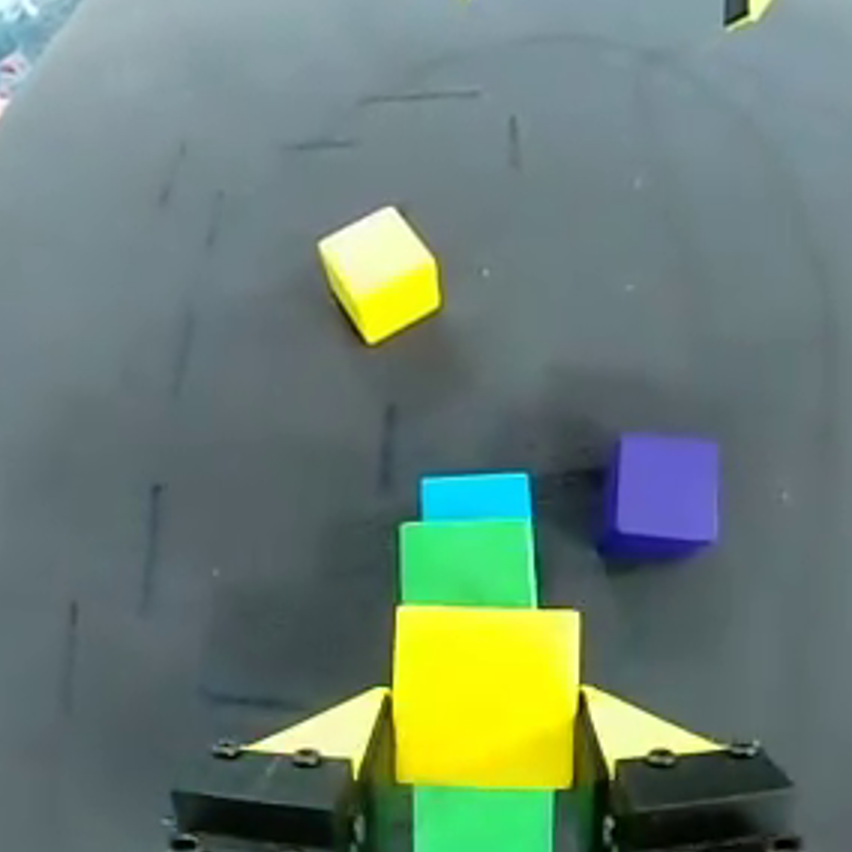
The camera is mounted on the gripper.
**Question:** When the yellow cube near (x=382, y=271) and the purple cube near (x=664, y=490) are slid together sideways, which edge of the yellow cube near (x=382, y=271) makes contact, left or right?
**Answer:** right

**Question:** Suppose the frame were flipped horizontally; would the purple cube near (x=664, y=490) then be leftward of the green cube near (x=463, y=826)?
**Answer:** yes

**Question:** To drag a selection box from the center of the yellow cube near (x=382, y=271) to the center of the green cube near (x=463, y=826) in top-origin pixel coordinates, would the y displacement be positive or negative?
**Answer:** positive

